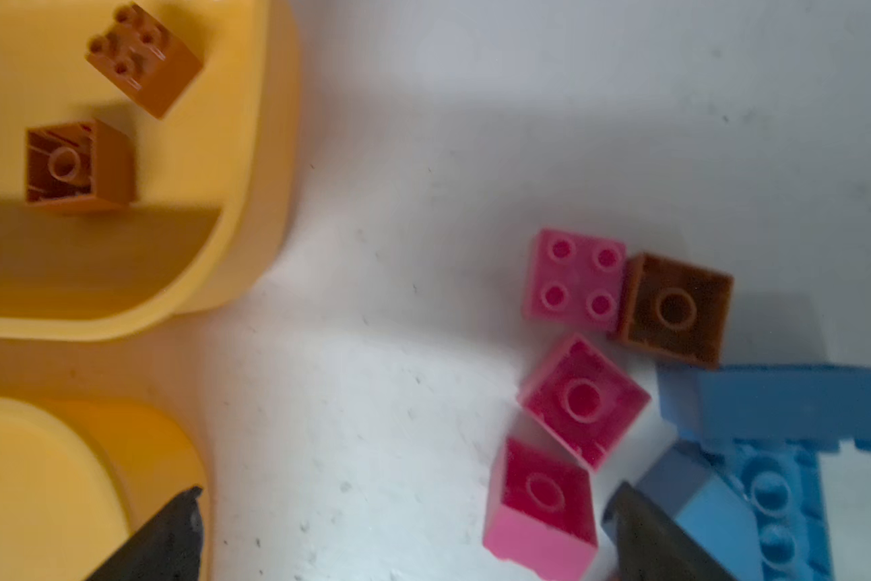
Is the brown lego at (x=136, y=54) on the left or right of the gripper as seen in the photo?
Left, judging by the image.
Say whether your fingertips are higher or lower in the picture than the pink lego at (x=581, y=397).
The fingertips are lower in the picture.
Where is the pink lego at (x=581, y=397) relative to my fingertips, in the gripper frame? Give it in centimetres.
Move the gripper 6.1 centimetres to the right, 2.7 centimetres down and 6.3 centimetres forward.
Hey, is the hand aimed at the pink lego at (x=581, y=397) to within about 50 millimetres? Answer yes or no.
no
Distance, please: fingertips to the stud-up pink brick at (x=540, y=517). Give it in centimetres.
roughly 7.0 centimetres
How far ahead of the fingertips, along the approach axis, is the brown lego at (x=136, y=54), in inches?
It's 5.7 inches.
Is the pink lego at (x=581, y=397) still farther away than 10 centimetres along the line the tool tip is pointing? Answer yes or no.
no
